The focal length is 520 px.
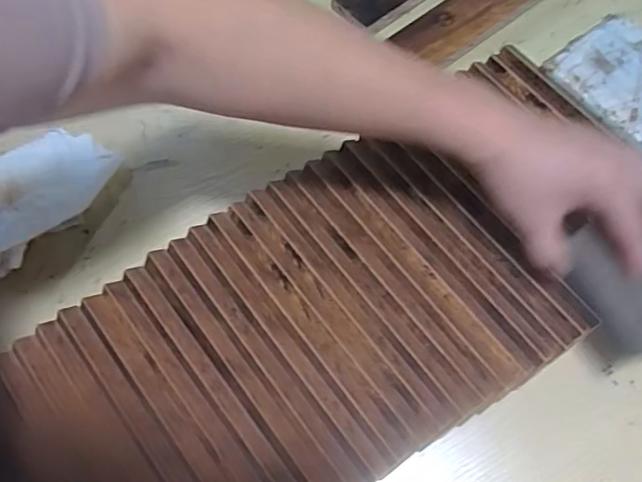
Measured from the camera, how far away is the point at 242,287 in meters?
0.42

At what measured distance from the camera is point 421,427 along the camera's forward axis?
1.169 feet

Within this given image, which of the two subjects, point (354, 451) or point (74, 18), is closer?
point (74, 18)

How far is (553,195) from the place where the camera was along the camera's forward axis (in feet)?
1.10

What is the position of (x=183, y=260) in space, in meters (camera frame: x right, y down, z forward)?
(-0.111, 0.019, 0.436)

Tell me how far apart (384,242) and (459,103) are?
0.13 m

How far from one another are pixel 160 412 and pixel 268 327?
101mm

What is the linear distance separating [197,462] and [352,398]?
12.0 cm

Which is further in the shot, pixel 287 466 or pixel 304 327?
pixel 304 327

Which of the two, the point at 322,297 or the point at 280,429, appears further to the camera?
the point at 322,297

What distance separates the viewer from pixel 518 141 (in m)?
0.33

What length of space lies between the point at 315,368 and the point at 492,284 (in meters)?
0.15

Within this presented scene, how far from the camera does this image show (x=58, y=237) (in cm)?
51.8

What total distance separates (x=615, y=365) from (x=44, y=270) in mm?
517

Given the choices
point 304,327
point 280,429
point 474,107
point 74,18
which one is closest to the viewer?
point 74,18

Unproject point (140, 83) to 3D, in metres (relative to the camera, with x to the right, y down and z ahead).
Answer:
(-0.095, -0.082, 0.300)

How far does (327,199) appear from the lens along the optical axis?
0.45 m

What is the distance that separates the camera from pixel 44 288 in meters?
0.50

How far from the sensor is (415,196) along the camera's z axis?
44.1cm

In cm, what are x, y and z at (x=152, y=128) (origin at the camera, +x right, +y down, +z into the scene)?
(-17.2, -11.2, 57.3)

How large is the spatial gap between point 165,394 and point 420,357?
0.19 m

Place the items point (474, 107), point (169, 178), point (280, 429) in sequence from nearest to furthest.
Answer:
point (474, 107) < point (280, 429) < point (169, 178)

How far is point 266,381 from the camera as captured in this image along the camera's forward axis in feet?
1.25
